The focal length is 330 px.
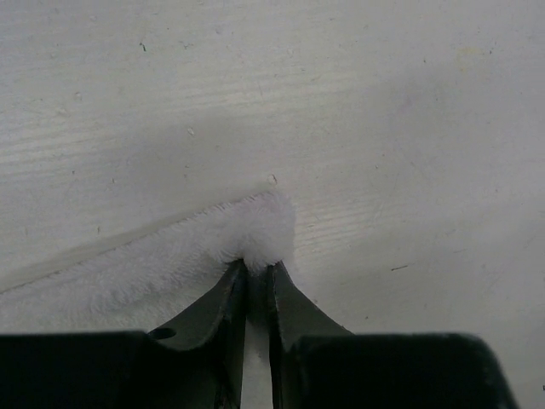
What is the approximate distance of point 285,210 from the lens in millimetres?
156

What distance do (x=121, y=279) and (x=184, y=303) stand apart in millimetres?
30

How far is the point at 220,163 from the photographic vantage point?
14.7cm

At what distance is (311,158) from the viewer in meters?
0.15

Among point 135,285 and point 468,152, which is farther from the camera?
point 468,152

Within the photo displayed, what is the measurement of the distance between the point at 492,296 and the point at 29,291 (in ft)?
0.78

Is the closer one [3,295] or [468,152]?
[3,295]

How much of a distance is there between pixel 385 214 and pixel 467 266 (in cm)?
6.1

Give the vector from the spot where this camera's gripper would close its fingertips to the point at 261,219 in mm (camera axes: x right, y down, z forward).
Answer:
(1, -19, 4)

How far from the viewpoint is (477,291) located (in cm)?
18.7

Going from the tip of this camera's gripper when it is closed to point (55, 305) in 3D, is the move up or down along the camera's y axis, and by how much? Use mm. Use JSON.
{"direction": "down", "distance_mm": 19}

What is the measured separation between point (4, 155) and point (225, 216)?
0.09 meters

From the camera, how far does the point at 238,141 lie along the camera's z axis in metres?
0.15

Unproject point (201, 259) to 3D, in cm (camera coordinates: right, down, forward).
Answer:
(-3.4, 2.3, 14.8)

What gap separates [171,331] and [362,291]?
12.1 cm

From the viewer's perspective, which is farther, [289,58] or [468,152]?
[468,152]

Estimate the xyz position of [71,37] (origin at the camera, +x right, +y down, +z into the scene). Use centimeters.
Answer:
(-8.0, -6.6, 12.7)

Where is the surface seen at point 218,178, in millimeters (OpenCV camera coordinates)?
(-26, -13, 148)

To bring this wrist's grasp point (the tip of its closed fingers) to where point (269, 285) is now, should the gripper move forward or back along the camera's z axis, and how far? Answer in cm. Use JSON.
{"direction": "back", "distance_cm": 4.0}

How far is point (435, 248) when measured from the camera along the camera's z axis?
17.6cm

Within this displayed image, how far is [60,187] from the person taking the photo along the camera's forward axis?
13.6 centimetres

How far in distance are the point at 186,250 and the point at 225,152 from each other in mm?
47

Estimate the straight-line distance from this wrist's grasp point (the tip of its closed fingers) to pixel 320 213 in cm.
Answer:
3.8

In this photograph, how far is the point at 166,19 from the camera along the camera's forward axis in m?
0.13

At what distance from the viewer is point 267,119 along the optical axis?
0.15m
